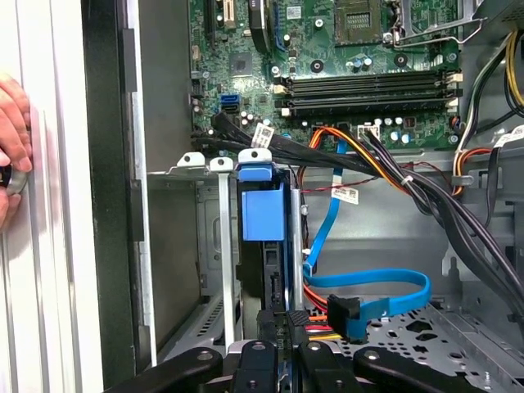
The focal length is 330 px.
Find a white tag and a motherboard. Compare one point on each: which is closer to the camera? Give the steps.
White tag: pixel (260, 141), depth ≈ 24.0 cm
Motherboard: pixel (293, 65), depth ≈ 30.2 cm
Comparison: 24.0 < 30.2
Closer to the camera: white tag
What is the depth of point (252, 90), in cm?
30.7
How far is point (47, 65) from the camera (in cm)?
35.1
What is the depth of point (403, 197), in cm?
31.3
